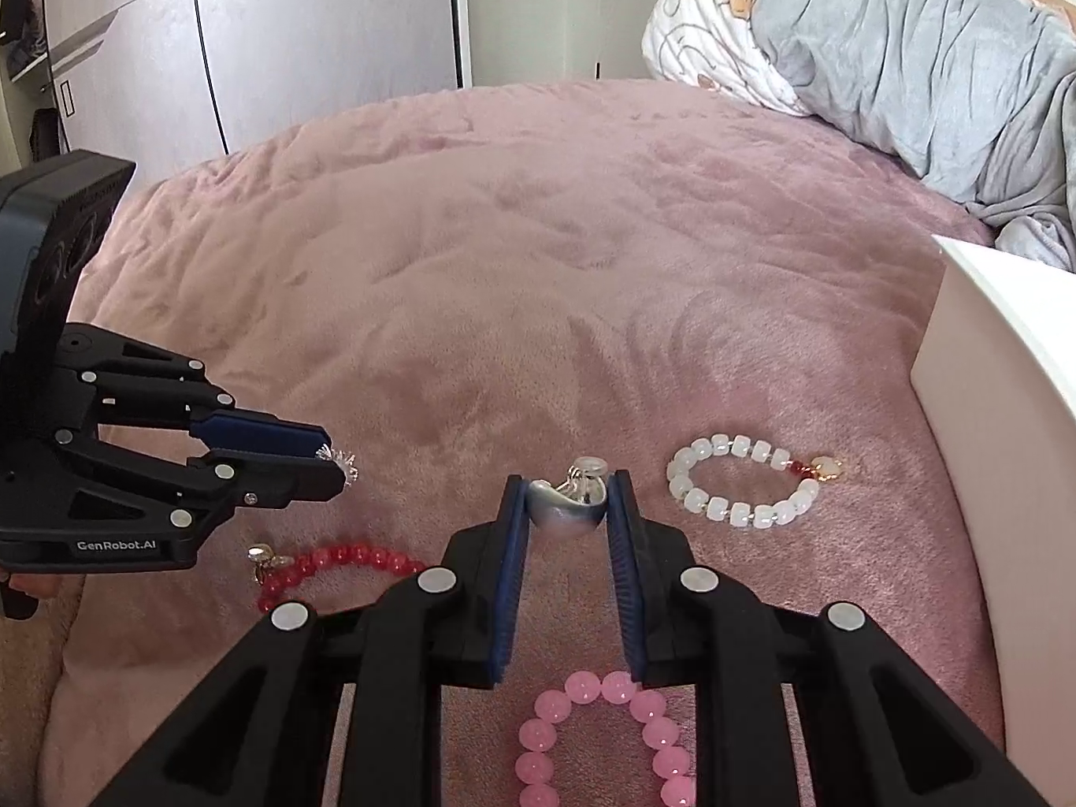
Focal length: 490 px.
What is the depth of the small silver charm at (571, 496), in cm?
11.6
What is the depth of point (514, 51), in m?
2.05
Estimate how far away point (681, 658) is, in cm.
6.1
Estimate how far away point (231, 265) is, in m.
0.35
